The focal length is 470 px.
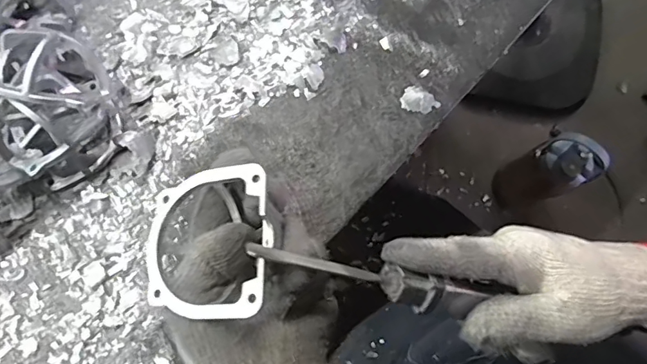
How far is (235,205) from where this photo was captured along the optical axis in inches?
11.92

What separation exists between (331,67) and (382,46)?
0.160 feet

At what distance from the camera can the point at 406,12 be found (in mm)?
423

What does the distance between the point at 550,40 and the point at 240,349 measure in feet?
4.19

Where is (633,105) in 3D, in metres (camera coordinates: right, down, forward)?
(0.870, -0.213, 1.322)

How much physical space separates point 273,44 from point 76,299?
0.27m

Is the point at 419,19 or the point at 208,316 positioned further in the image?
the point at 419,19

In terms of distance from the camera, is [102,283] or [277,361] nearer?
[277,361]

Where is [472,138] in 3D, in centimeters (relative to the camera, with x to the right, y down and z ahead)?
(38.9, -11.4, 122.9)

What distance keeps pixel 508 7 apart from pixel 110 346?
447 mm

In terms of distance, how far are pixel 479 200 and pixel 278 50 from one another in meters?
0.92

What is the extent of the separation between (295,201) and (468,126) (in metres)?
0.94

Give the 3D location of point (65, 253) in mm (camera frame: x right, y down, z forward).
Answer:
(-213, 59, 393)

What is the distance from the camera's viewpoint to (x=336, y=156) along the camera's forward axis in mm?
401

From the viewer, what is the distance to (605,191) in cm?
128.0

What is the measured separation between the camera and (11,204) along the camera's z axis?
402mm

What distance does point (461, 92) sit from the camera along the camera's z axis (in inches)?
16.23

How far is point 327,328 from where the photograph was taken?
298 millimetres

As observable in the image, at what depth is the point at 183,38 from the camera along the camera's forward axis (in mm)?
423

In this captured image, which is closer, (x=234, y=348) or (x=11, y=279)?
(x=234, y=348)

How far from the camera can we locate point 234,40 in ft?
1.38
